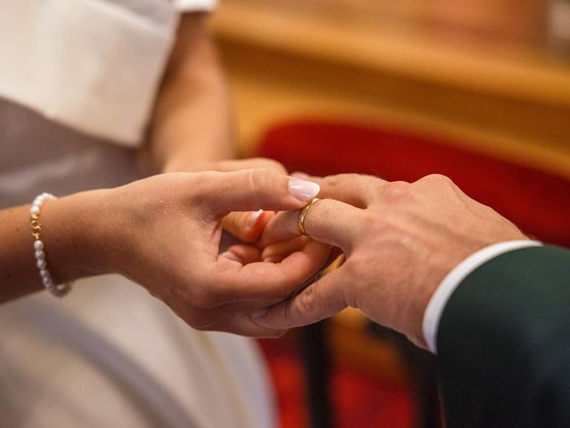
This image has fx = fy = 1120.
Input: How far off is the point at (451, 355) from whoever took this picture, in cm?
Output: ~55 centimetres.
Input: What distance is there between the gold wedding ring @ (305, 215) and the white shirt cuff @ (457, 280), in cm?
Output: ~11 centimetres.
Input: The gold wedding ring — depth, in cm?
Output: ~63 centimetres.
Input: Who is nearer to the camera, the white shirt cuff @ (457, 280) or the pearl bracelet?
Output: The white shirt cuff.
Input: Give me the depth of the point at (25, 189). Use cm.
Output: ~79 centimetres.
